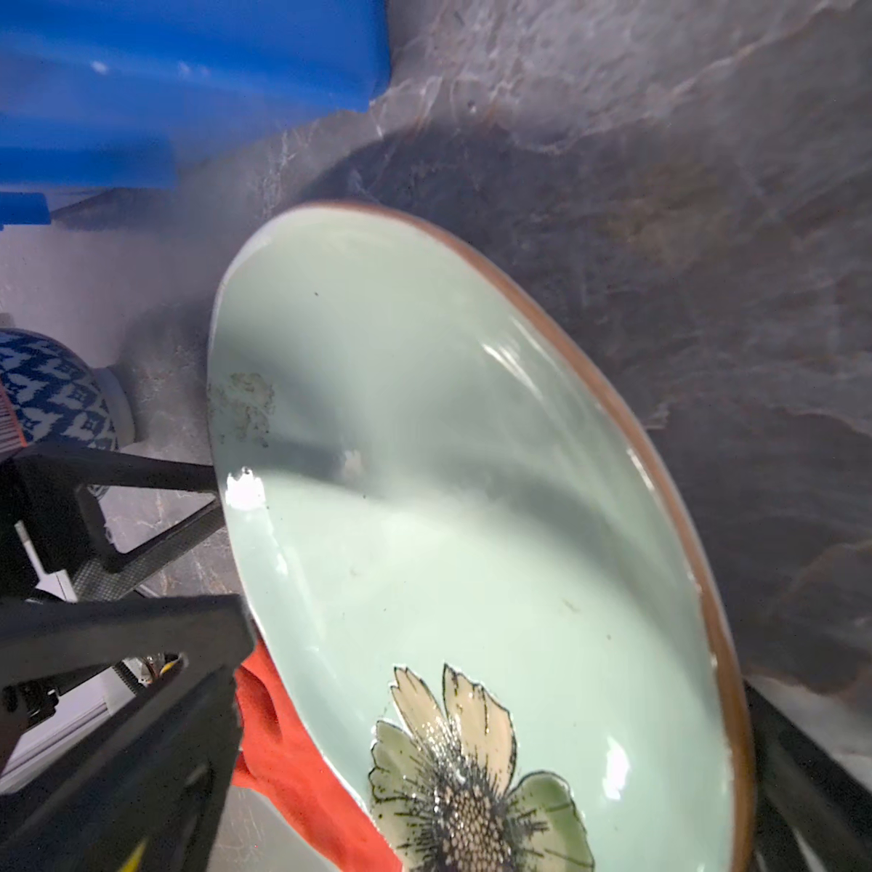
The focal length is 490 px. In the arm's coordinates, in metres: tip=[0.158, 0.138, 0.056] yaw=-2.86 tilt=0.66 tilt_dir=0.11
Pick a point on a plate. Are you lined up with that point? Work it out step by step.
Plate: pixel (445, 492)
Spot straight below the gripper: (543, 606)
Gap right in the image ≈ -0.032 m
Gap up in the image ≈ 0.018 m
Image right, in the arm's axes = (cos(yaw), sin(yaw)) = (cos(-2.86), sin(-2.86)) = (-0.961, -0.278)
Image up, in the arm's axes = (-sin(yaw), cos(yaw)) = (0.278, -0.961)
Move = gap right × image right + gap up × image up = -0.032 × (-0.961, -0.278) + 0.018 × (0.278, -0.961) = (0.036, -0.008) m
New position = tip + move = (0.158, 0.138) + (0.036, -0.008) = (0.194, 0.130) m
Length of the move = √(0.036² + (-0.008)²) = 0.037 m
Lined up (within 0.02 m)? 0.037 ≥ 0.02, so no
